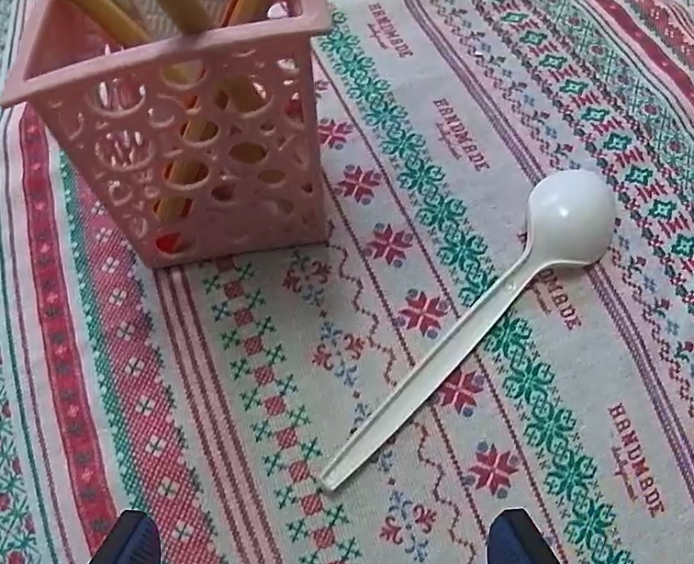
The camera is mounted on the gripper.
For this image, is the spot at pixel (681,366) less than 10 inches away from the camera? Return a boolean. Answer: True
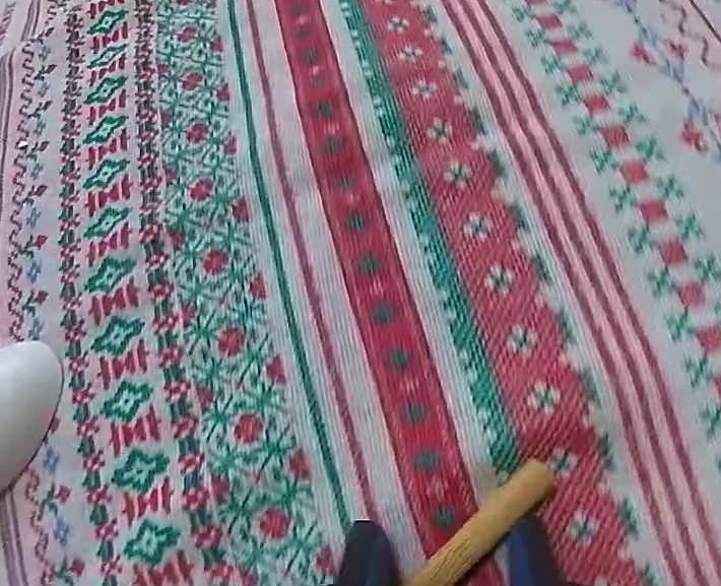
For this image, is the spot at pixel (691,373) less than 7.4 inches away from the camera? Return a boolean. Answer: True
